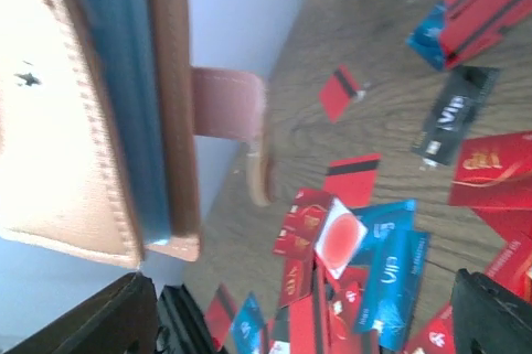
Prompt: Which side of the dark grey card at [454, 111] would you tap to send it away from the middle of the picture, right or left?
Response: left

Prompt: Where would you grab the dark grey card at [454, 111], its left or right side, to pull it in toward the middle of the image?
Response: left

